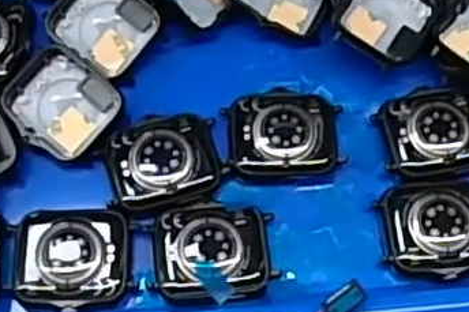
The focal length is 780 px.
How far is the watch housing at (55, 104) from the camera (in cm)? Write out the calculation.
Endpoints: (18, 72), (99, 138)
True span: about 4.2 cm
Apparent span = sqrt((99 - 18)^2 + (138 - 72)^2) = 104 px
Depth = focal length * true span / apparent span = 780 * 4.2 / 104 = 31.5 cm
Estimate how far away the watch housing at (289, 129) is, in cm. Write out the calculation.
Endpoints: (227, 136), (337, 136)
True span: about 4.4 cm
Apparent span = 337 - 227 = 110 px
Depth = focal length * true span / apparent span = 780 * 4.4 / 110 = 31.2 cm
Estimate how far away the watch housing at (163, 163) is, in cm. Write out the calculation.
Endpoints: (105, 163), (221, 163)
True span: about 4.5 cm
Apparent span = 221 - 105 = 116 px
Depth = focal length * true span / apparent span = 780 * 4.5 / 116 = 30.3 cm
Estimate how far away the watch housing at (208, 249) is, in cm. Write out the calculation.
Endpoints: (153, 253), (270, 253)
True span: about 4.3 cm
Apparent span = 270 - 153 = 117 px
Depth = focal length * true span / apparent span = 780 * 4.3 / 117 = 28.7 cm
